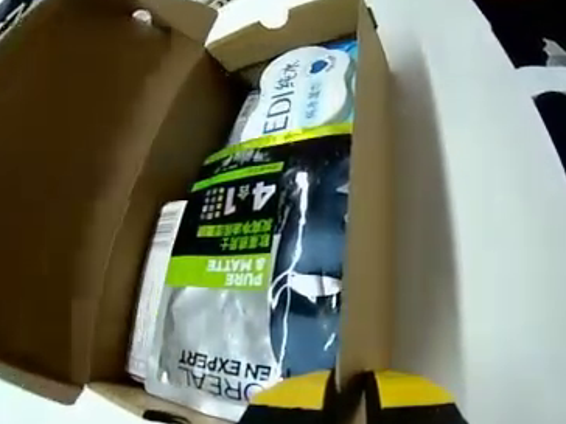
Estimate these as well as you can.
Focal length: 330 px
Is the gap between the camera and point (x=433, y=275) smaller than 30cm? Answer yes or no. Yes
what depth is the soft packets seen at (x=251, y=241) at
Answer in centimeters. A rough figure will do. 16
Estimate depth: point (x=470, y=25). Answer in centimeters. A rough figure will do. 26
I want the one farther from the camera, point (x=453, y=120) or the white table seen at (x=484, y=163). point (x=453, y=120)
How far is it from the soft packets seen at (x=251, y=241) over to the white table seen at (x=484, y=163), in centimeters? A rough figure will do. 16
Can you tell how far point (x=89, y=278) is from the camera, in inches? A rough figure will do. 7
